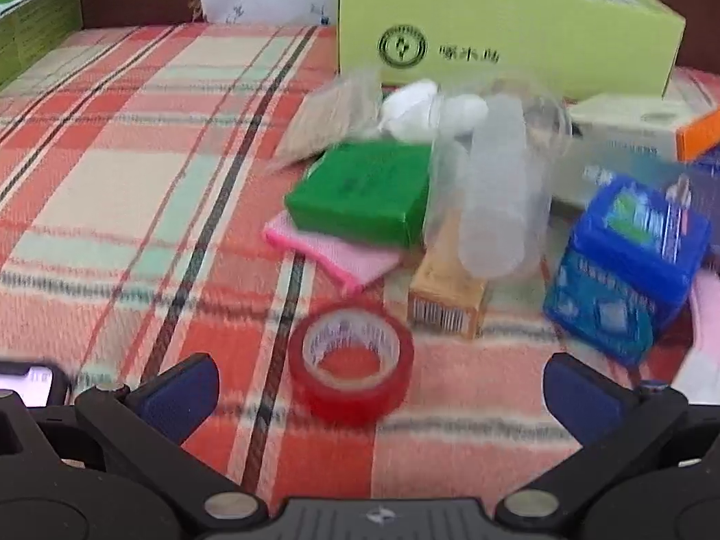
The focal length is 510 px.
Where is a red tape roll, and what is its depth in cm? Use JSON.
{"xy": [343, 398], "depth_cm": 16.7}
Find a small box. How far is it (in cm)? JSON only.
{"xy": [446, 296], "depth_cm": 20.1}
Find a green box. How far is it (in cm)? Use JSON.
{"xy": [420, 7], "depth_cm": 33.8}
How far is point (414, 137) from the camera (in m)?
0.271
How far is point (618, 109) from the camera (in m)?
0.313
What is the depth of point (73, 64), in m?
0.418
